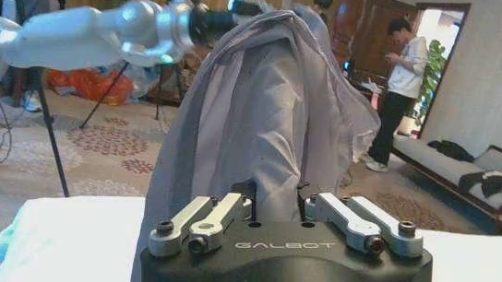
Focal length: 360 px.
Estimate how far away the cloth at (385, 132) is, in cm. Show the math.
Real size ≈ 76.5 cm
Opposite edges: (374, 159), (401, 95)
Size in the image = √((401 − 374)² + (159 − 95)²) = 69 px
Depth = focal length × real size ÷ size in the image = 360 × 76.5 ÷ 69 = 399.1 cm
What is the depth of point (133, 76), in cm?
377.4
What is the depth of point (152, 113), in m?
3.631
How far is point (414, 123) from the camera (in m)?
4.707
